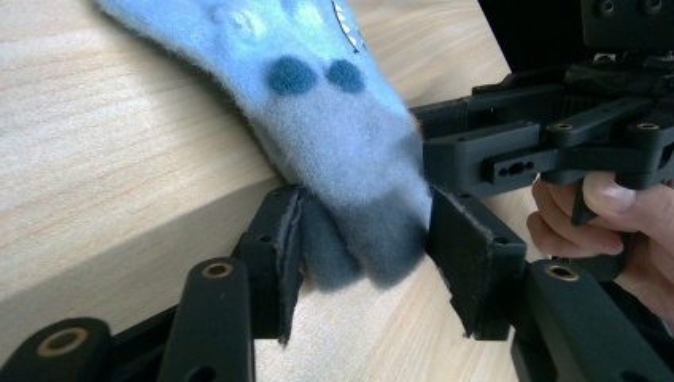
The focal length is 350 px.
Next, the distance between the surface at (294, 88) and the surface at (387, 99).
1.4 inches
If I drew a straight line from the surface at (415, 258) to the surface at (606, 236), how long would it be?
4.6 inches
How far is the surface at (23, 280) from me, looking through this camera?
2.6 inches
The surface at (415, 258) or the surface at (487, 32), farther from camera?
the surface at (487, 32)
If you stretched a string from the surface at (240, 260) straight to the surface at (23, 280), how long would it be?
1.6 inches
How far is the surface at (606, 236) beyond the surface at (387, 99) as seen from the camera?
1.2 inches
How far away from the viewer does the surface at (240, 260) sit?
2.6 inches
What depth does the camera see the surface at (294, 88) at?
4.3 inches
